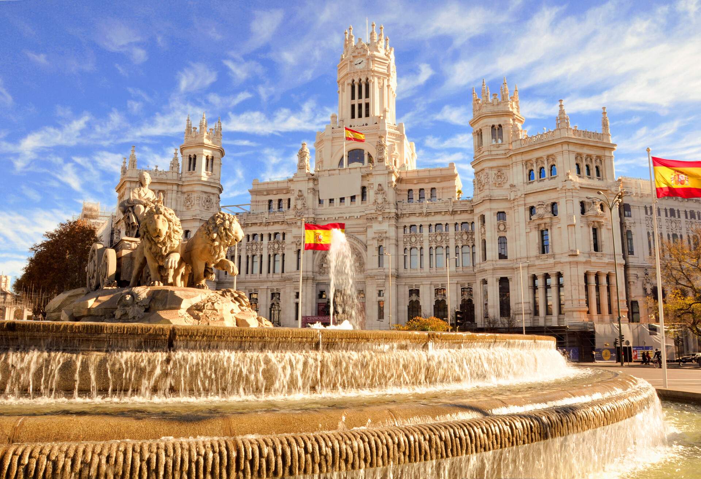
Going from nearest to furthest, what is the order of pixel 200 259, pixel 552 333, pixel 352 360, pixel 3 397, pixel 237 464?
pixel 237 464 → pixel 3 397 → pixel 352 360 → pixel 200 259 → pixel 552 333

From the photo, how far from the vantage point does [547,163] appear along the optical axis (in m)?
57.8

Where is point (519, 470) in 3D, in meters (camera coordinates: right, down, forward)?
(2.29, 3.13, 6.95)

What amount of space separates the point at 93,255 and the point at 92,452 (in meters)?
11.3

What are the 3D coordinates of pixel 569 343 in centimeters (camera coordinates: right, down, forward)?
(2158, 1026, 5047)

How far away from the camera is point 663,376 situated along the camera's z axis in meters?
18.4

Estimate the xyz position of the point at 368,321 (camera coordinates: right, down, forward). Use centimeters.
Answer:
(221, 1003, 6275)

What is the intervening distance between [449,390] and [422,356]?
3.03ft

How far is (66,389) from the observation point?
8.33 meters

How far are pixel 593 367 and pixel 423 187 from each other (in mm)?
46438

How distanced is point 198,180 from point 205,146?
16.9ft

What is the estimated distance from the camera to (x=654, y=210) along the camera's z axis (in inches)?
813

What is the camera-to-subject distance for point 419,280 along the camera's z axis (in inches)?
2564

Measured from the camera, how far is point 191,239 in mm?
13156

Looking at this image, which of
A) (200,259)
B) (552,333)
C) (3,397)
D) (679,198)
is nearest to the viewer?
(3,397)

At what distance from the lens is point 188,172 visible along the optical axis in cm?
7225

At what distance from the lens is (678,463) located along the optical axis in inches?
356

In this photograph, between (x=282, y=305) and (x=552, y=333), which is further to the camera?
(x=282, y=305)

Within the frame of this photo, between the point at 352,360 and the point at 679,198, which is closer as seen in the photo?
the point at 352,360

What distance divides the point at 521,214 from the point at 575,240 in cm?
665

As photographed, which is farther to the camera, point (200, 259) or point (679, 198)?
point (679, 198)

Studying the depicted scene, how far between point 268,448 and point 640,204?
6615 centimetres

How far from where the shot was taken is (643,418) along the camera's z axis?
10.1 metres
